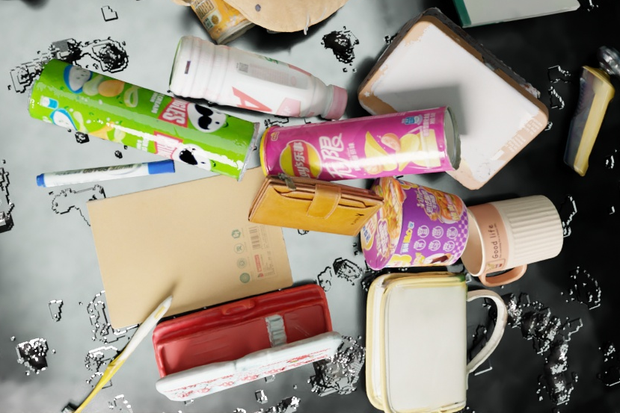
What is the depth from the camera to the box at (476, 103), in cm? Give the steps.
Opposite edges: (387, 44), (520, 152)
True span across the line of sight ≈ 19.3 cm
Span in pixels = √((520 - 387)² + (152 - 44)²) = 171 px
Focal length ≈ 690 px
Distance = focal length × true span / span in pixels = 690 × 19.3 / 171 = 77.9 cm
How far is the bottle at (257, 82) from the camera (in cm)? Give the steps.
Opposite edges: (173, 62), (347, 99)
True span across the line of sight ≈ 20.2 cm
Span in pixels = √((347 - 173)² + (99 - 62)²) = 178 px
Distance = focal length × true span / span in pixels = 690 × 20.2 / 178 = 78.3 cm
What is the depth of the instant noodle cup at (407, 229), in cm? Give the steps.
Opposite edges: (361, 230), (468, 229)
True span across the line of sight ≈ 12.5 cm
Span in pixels = √((468 - 361)² + (230 - 229)²) = 107 px
Distance = focal length × true span / span in pixels = 690 × 12.5 / 107 = 80.6 cm
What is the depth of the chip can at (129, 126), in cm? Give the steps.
Opposite edges: (32, 84), (250, 153)
True span across the line of sight ≈ 25.0 cm
Span in pixels = √((250 - 32)² + (153 - 84)²) = 229 px
Distance = focal length × true span / span in pixels = 690 × 25.0 / 229 = 75.3 cm
